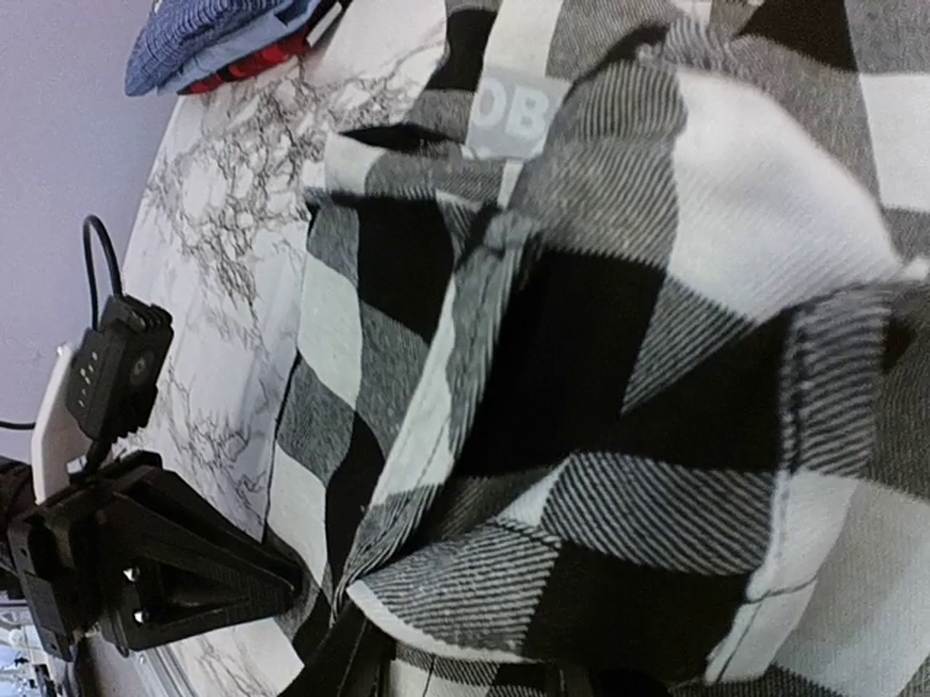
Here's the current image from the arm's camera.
How close are the fingertips to the cloth at (182,28), distance-wise? Give it in cm. No need to be exact. Answer: 33 cm
